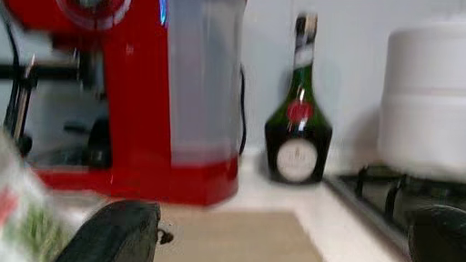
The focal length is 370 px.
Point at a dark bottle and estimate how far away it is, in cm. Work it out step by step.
Position in the image: (298, 131)
Endpoints: (298, 16), (298, 184)
Span in pixels = 184 − 16 = 168 px
Real span ≈ 23.3 cm
Distance = focal length × real span ÷ span in pixels = 370 × 23.3 ÷ 168 = 51.3 cm
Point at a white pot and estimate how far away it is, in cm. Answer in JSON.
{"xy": [463, 117], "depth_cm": 38.7}
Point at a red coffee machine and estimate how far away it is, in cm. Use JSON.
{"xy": [162, 22], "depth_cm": 37.0}
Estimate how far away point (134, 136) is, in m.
0.396
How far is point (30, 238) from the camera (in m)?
0.103
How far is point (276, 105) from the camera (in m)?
0.611
